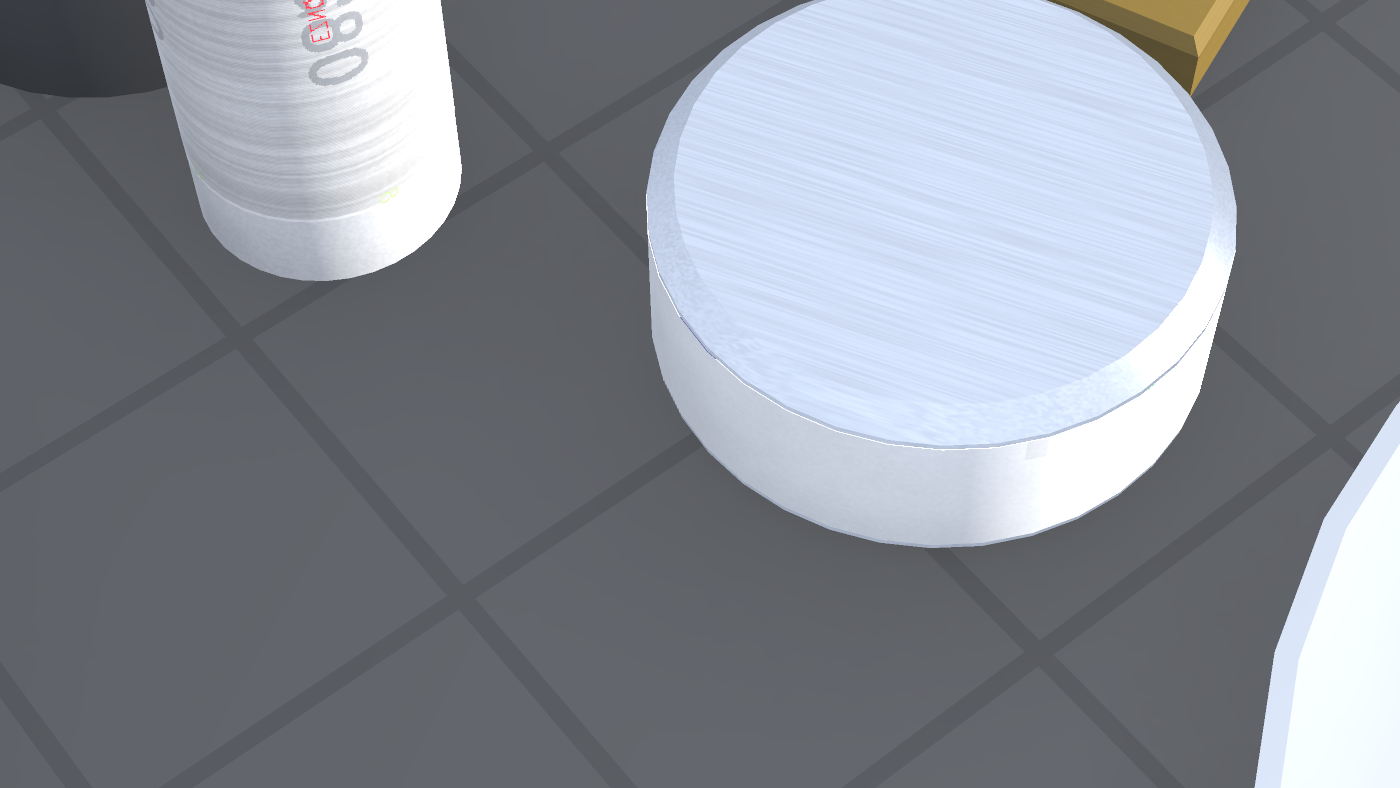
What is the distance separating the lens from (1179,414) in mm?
389

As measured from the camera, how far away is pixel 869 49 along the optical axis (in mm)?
397

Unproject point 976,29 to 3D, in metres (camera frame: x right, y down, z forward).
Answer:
(0.041, -0.054, 0.399)

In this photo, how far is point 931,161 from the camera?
38.5 centimetres

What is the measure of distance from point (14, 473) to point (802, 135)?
12.7 cm

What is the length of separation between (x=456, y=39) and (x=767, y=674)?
0.130 metres

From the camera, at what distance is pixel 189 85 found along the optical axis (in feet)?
1.271

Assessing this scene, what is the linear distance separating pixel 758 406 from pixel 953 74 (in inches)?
2.41

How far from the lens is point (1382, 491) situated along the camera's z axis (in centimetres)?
34.4

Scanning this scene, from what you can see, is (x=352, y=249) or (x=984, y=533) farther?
(x=352, y=249)

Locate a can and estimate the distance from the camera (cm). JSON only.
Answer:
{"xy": [936, 264], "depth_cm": 37.5}

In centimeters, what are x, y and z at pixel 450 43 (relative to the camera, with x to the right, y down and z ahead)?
(-4.1, -5.8, 44.5)

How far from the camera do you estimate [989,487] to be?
0.372m

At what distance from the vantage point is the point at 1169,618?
0.383 m

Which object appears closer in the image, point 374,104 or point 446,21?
point 374,104

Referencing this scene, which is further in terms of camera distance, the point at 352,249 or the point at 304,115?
the point at 352,249

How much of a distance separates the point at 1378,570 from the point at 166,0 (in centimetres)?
18.2

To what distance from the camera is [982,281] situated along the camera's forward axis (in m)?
0.373
